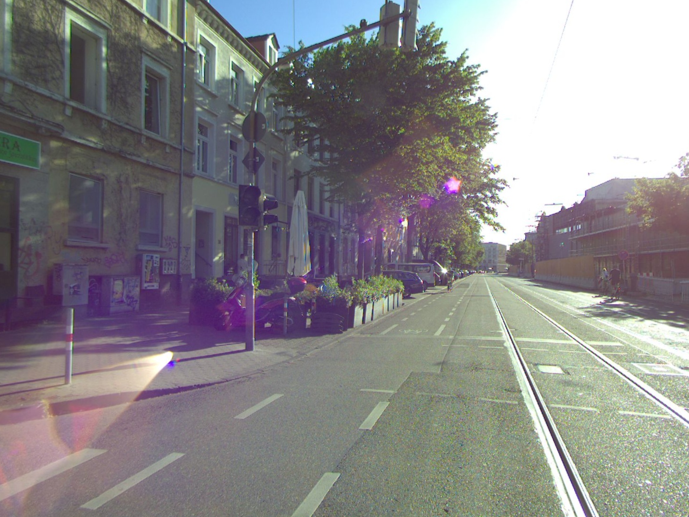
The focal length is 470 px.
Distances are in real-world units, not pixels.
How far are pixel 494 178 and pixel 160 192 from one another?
1334 inches

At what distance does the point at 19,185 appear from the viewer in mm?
10138

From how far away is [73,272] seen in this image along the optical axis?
1112 centimetres

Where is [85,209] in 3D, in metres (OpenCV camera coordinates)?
(-6.86, -1.25, 12.17)

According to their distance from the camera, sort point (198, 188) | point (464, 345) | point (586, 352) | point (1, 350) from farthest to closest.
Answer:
point (198, 188) > point (464, 345) > point (586, 352) > point (1, 350)

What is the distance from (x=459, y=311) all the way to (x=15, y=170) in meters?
13.8

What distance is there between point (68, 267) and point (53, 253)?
550 millimetres

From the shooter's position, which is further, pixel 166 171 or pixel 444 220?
pixel 444 220

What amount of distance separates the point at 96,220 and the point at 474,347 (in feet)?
33.5

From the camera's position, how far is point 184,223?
16.0 m

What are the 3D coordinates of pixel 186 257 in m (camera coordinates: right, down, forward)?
(-5.54, -0.02, 16.22)

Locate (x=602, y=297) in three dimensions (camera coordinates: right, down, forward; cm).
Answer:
(1368, 197, 2511)

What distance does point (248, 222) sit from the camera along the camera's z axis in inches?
341

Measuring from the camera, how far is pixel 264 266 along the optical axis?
883 inches

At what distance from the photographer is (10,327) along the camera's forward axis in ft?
31.2

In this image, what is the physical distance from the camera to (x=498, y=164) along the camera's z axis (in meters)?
46.8

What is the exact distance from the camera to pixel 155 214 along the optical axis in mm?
14838

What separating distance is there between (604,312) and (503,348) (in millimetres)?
9598

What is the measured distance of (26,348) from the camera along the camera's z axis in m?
7.88

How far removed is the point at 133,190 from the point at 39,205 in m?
3.21

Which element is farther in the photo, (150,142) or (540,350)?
(150,142)

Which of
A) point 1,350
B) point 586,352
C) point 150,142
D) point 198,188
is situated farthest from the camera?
point 198,188

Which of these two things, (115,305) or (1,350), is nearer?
(1,350)
